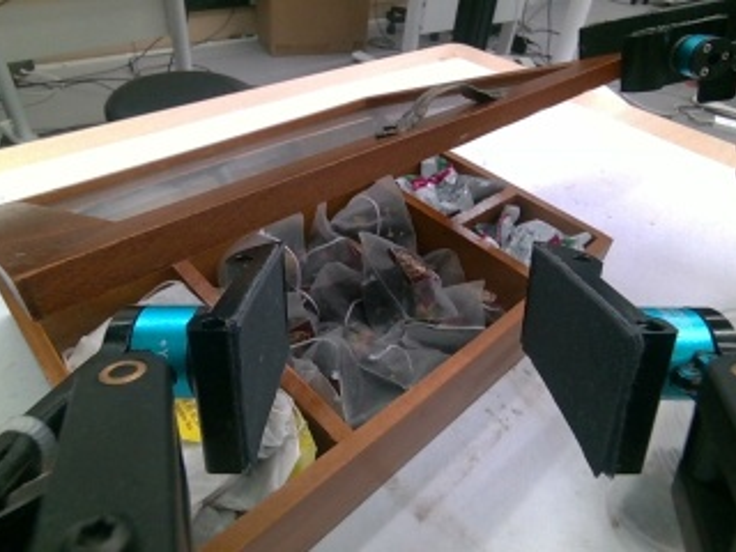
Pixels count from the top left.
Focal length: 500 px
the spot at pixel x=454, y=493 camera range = 21.2 centimeters.
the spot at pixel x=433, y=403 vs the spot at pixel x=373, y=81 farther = The spot at pixel x=373, y=81.
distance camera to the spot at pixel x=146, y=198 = 24.8 centimeters.
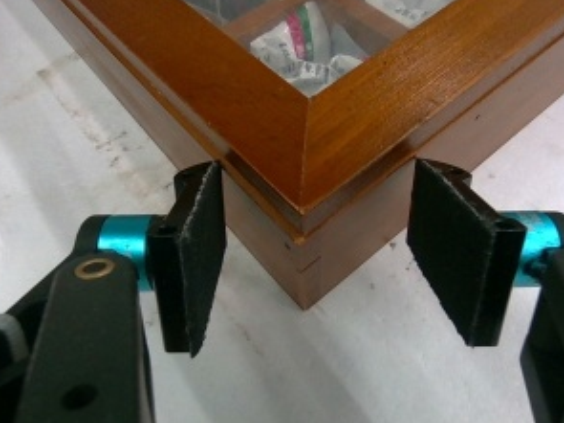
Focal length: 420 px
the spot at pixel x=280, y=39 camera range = 12.4 centimeters.
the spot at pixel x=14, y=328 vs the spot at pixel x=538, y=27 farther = The spot at pixel x=538, y=27.
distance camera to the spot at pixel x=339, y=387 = 12.0 centimeters.
